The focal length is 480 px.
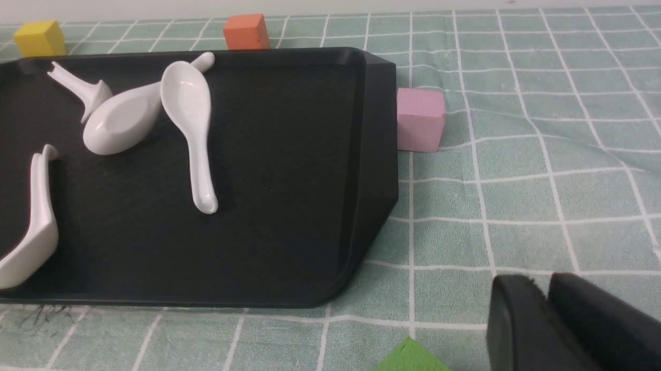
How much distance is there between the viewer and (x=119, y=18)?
2.021 ft

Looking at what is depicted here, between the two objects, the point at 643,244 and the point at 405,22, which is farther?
the point at 405,22

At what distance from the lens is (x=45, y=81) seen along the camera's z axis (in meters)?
0.50

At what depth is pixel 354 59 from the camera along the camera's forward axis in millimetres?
463

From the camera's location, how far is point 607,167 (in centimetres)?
33.5

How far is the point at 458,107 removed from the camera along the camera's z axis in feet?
1.32

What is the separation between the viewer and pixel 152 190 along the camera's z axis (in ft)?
1.18

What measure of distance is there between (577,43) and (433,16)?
154 millimetres

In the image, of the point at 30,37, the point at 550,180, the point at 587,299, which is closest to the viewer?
the point at 587,299

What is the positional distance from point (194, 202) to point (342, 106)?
0.16 meters

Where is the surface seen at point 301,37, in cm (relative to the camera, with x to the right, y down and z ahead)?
(-3.2, -16.3, 53.5)

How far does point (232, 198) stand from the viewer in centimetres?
34.5

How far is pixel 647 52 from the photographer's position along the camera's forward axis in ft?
1.48

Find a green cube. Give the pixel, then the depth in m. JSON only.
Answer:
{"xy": [413, 362], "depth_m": 0.207}

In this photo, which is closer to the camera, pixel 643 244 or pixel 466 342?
pixel 466 342

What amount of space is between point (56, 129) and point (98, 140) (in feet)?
0.26

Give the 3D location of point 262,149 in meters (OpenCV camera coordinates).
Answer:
(-0.054, -0.028, 0.385)

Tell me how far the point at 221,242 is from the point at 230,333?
0.07 metres
